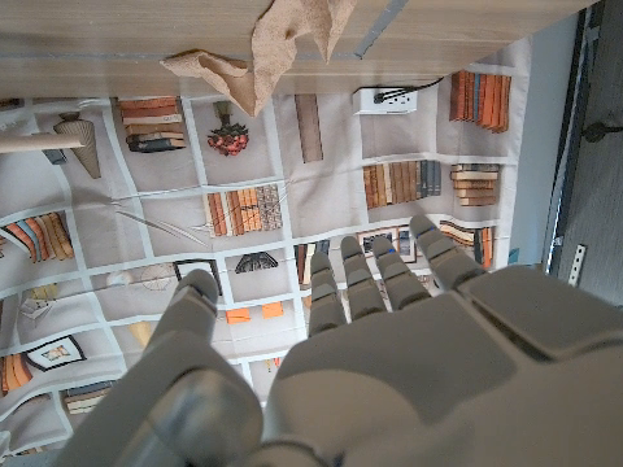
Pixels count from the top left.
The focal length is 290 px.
Depth of the surface at (201,256) from the viewer? Report lengths in centimeters.
75.8
Depth of the surface at (439,108) from the viewer? Report lengths in centimeters.
70.4
Depth of the surface at (122,161) from the viewer? Report lengths in centimeters.
69.2
Depth of the surface at (370,169) from the viewer? Report lengths in centimeters.
75.3
Depth of the surface at (558,91) from the viewer? Report lengths in centimeters.
144.3
Depth of the surface at (11,214) from the viewer? Report lengths in centimeters.
70.3
Is it more than 40 cm from the camera to the surface at (336,245)? Write 1 for yes and 0 for no.
1
I need the actual distance from the surface at (11,214) to the surface at (558,91), not the on-screen one. Report lengths in centimeters.
219.3
